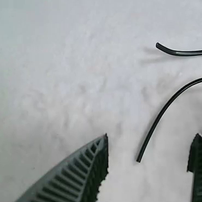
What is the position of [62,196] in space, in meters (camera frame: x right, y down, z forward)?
(-0.013, 0.033, 0.089)

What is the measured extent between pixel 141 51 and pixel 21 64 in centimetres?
10.3

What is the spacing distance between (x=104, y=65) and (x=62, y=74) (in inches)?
1.43

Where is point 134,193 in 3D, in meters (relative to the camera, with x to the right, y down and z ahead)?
(0.023, 0.063, 0.169)

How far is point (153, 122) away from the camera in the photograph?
0.19 m

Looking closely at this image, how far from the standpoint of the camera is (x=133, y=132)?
186 millimetres

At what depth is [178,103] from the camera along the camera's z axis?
0.19m

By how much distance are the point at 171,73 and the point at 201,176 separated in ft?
0.40

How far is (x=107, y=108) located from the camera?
0.639ft

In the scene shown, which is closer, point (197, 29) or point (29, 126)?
point (29, 126)

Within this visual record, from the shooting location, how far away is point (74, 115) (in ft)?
0.64

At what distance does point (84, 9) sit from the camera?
23.1cm

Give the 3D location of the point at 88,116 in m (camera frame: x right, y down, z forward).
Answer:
(-0.009, 0.012, 0.193)

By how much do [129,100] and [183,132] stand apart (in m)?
0.05

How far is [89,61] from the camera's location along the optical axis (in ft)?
0.70

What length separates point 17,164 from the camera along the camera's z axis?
18.1 centimetres

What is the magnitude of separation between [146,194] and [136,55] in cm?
11.1

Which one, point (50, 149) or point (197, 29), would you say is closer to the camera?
point (50, 149)

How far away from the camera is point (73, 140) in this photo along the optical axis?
0.19 metres

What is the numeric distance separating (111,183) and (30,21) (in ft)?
0.52
